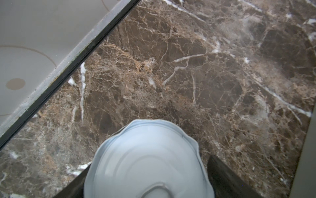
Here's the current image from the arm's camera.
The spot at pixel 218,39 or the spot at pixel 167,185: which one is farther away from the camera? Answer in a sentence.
The spot at pixel 218,39 lies farther out.

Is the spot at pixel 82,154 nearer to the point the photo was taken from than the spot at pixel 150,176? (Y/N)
N

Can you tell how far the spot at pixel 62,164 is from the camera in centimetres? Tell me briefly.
Somewhere near 12.1 centimeters.

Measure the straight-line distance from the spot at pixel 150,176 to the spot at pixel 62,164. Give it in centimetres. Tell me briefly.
Somewhere around 11.7 centimeters.

